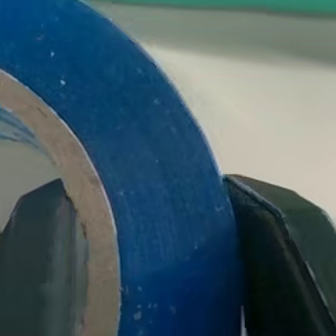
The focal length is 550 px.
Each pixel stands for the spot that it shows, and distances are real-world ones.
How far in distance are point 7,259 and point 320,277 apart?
0.129ft

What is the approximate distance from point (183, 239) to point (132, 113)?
0.075 feet

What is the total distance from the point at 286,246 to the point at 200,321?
1.9cm

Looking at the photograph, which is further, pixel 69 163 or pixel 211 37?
pixel 211 37

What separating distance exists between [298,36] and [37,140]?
0.315ft

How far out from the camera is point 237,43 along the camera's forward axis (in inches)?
6.33

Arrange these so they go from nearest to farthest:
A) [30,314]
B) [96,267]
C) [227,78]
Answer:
1. [30,314]
2. [96,267]
3. [227,78]

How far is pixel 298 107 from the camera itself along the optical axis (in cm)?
15.3

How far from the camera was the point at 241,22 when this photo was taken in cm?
16.3

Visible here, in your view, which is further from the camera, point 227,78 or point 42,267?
point 227,78

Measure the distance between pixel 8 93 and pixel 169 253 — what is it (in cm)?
4.0

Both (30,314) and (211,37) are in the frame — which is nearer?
(30,314)

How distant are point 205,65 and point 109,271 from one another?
0.290 feet

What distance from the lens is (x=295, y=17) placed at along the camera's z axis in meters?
0.16

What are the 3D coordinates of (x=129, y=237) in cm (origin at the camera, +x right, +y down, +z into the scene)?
(-0.6, 1.1, 8.6)

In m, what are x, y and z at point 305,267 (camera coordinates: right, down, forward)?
(0.016, 0.012, 0.070)

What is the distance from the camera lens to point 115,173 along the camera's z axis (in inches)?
3.53

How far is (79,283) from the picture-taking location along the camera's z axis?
0.271 ft

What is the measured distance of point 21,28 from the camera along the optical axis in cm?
9.8

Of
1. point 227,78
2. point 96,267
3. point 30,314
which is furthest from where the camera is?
point 227,78

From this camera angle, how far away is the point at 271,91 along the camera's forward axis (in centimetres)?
15.5

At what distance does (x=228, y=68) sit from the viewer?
0.517ft

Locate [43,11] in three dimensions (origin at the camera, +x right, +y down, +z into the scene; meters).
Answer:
(-0.023, -0.029, 0.098)
